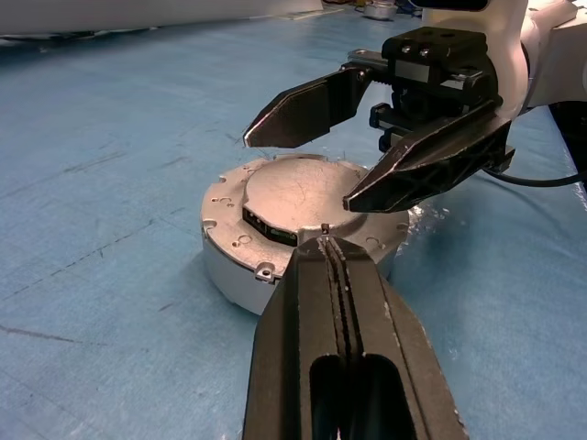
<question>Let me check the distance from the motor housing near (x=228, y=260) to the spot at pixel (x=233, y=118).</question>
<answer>The motor housing near (x=228, y=260) and the spot at pixel (x=233, y=118) sit about 8.8 in from each other.</answer>
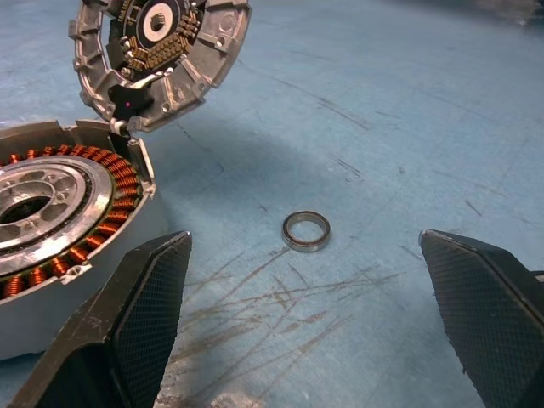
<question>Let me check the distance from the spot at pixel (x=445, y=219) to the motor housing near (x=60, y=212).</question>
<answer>The spot at pixel (x=445, y=219) and the motor housing near (x=60, y=212) sit about 6.3 in from each other.</answer>
